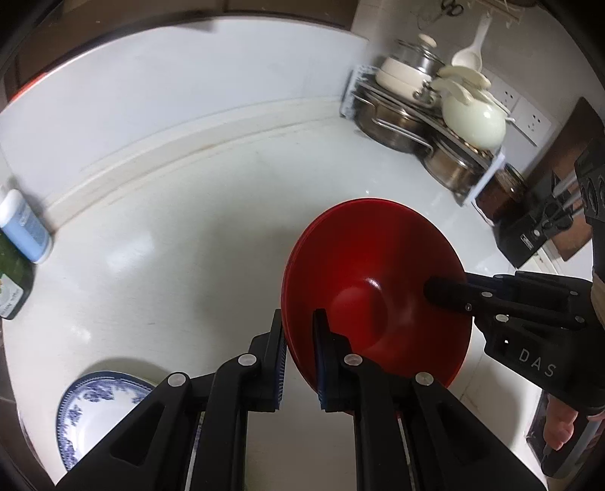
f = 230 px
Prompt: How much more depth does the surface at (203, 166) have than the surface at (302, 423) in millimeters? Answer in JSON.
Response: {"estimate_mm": 153}

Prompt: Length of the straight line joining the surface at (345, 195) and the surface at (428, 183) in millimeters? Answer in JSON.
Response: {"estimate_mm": 227}

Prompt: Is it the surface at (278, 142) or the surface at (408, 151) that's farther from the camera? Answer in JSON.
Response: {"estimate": "surface at (408, 151)"}

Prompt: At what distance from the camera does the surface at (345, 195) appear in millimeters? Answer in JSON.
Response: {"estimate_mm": 342}

